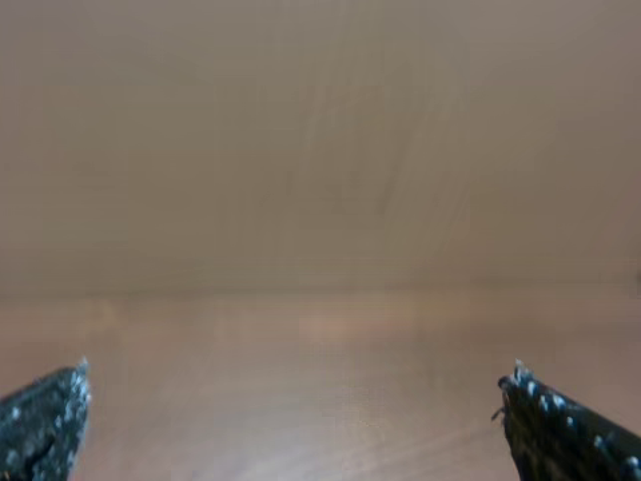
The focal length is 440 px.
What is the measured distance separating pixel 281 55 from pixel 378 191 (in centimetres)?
23.7

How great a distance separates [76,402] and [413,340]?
66.1 centimetres

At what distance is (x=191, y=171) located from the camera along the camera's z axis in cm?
51.9

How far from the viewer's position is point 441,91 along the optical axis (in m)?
0.535

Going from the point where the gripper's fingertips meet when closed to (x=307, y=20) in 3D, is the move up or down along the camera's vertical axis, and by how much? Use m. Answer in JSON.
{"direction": "up", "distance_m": 0.258}

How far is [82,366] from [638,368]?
0.894 meters

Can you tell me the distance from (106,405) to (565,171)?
727 mm

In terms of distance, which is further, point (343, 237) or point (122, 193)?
point (343, 237)

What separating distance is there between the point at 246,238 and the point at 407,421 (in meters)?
0.335

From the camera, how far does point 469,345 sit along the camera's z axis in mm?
725

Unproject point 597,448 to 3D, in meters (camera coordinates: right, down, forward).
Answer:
(0.043, 0.032, 0.069)

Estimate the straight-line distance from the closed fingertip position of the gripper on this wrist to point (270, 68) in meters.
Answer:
0.430

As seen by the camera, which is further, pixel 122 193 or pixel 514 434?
pixel 122 193

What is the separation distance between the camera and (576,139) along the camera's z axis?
643 millimetres

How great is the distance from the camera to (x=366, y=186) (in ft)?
1.975

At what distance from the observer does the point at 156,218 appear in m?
0.550

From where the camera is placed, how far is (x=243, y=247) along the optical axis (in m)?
0.619

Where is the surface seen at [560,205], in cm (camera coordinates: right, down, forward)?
(39.3, -5.8, 72.8)

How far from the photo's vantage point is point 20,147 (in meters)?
0.448

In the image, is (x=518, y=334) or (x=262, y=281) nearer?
(x=262, y=281)

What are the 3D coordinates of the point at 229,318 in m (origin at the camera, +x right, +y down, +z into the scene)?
(-0.140, 0.119, 0.655)

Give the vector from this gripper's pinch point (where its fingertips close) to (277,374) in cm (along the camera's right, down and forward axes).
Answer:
(-5.6, 15.3, 50.7)

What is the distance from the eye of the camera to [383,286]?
0.755 metres

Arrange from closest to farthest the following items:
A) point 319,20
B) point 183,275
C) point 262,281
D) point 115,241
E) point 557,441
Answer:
point 557,441 → point 319,20 → point 115,241 → point 183,275 → point 262,281

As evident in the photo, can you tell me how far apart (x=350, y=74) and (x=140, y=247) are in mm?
349

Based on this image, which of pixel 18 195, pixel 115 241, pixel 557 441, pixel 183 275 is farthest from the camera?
pixel 183 275

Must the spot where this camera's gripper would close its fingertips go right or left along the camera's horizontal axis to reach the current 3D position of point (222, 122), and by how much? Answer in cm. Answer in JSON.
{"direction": "left", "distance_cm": 10.6}
